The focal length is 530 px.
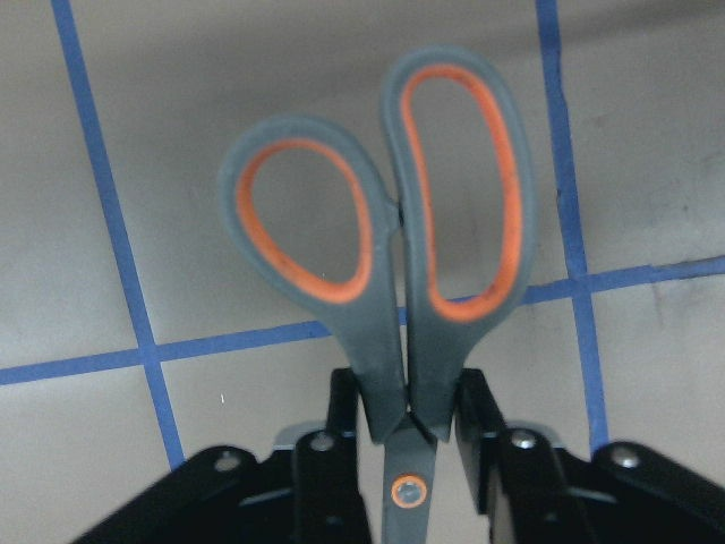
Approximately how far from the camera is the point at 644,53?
0.855 feet

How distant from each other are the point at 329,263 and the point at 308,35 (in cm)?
11.7

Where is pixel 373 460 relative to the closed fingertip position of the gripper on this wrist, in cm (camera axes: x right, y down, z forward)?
(-1.1, 7.1, 14.8)

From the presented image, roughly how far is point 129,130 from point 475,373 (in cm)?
23.0

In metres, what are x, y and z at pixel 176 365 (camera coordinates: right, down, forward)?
(-0.112, 0.054, 0.303)

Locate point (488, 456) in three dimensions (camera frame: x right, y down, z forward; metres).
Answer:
(0.026, 0.041, 0.118)

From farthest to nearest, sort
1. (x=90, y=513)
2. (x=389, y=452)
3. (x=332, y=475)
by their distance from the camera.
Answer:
(x=90, y=513)
(x=389, y=452)
(x=332, y=475)

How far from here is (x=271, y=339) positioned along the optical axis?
29.8 centimetres

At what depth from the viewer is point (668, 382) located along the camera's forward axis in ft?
0.952

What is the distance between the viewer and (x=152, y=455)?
0.314 m

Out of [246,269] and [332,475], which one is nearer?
[332,475]

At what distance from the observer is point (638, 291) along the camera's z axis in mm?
282

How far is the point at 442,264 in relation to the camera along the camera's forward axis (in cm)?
28.5

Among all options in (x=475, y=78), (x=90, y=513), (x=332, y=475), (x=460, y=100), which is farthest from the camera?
(x=90, y=513)

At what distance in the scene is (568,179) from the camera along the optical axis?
27.4 cm

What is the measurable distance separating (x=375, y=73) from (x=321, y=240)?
0.298 ft

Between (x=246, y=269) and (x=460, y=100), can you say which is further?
(x=246, y=269)

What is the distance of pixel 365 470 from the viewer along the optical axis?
308mm

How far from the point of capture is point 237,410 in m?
0.306

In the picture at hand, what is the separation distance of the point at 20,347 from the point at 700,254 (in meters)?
0.381

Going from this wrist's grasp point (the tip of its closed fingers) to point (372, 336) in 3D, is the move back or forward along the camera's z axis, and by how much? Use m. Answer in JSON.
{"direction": "back", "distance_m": 0.019}

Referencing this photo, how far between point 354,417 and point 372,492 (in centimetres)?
20.5

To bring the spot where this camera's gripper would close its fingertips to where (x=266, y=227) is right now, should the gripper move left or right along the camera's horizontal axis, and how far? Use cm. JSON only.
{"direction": "left", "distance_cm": 6.8}

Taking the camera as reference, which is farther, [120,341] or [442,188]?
[120,341]

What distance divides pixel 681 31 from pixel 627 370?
0.175 m

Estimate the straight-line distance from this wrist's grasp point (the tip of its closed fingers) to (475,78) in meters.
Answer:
0.145

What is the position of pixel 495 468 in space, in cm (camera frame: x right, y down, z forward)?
(2.6, 4.2, 11.1)
